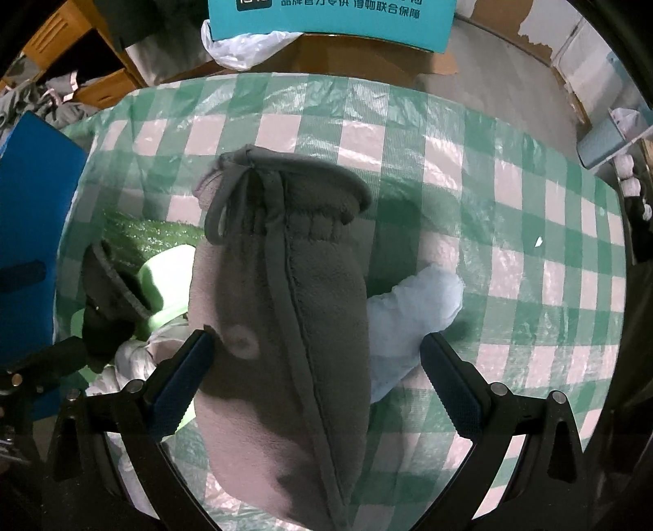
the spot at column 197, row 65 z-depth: 49.5 centimetres
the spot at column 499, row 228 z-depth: 14.8 centimetres
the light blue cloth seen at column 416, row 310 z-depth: 11.6 centimetres
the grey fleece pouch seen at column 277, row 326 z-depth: 9.1 centimetres
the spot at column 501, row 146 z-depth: 14.2 centimetres
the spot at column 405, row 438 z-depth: 13.8 centimetres
